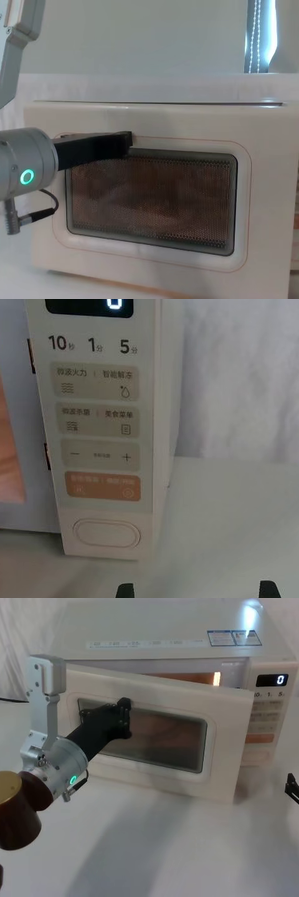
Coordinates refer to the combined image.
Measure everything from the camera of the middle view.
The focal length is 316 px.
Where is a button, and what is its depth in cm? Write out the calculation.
Location: (105, 532)
Endpoints: (73, 531), (140, 535)
Apparent span = sqrt((140 - 73)^2 + (535 - 531)^2) = 67 px
Real span ≈ 5.7 cm
Depth = focal length * real span / apparent span = 316 * 5.7 / 67 = 26.9 cm
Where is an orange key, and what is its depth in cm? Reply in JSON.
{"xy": [103, 487], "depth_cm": 24.2}
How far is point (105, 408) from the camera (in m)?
0.212
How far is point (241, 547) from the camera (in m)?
0.327
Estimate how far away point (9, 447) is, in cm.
38.0
